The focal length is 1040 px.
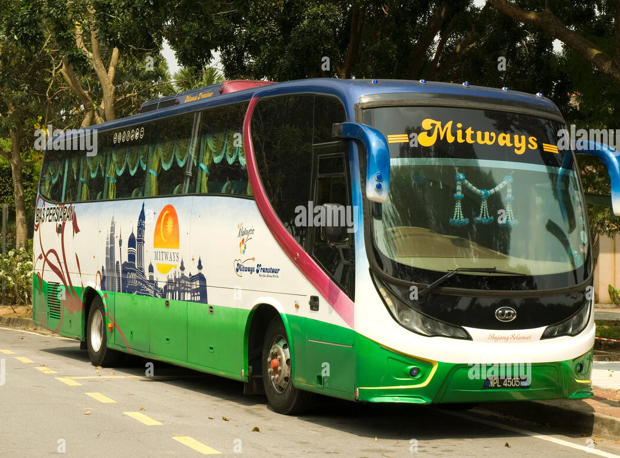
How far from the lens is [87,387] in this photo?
12689 mm

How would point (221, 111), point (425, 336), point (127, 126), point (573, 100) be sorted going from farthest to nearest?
point (573, 100), point (127, 126), point (221, 111), point (425, 336)

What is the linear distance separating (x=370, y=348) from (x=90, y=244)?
7526mm

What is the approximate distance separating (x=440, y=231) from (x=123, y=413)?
379 centimetres

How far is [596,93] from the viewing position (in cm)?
2072

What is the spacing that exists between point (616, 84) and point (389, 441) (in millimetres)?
12805

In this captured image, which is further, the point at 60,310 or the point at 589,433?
the point at 60,310

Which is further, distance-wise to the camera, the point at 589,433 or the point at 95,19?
the point at 95,19

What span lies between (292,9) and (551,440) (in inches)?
565

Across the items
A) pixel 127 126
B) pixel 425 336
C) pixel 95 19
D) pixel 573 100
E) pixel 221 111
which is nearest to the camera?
pixel 425 336

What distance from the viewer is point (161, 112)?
13595 mm

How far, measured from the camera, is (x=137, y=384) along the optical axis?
1331 centimetres

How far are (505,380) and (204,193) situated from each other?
4.47m

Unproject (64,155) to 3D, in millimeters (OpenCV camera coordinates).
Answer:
(-3989, -1191, 16976)

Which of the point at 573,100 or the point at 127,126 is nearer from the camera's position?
the point at 127,126

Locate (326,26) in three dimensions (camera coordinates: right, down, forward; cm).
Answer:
(34, -407, 2103)

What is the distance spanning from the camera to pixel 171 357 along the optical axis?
12.9m

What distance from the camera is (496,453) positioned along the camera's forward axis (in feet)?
28.3

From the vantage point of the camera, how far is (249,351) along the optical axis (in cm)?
1104

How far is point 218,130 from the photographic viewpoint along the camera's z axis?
11950 millimetres

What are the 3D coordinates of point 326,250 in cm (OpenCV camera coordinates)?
(15, 20, 962)

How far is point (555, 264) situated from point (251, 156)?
3438 millimetres

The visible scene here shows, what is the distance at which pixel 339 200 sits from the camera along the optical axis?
31.3 ft
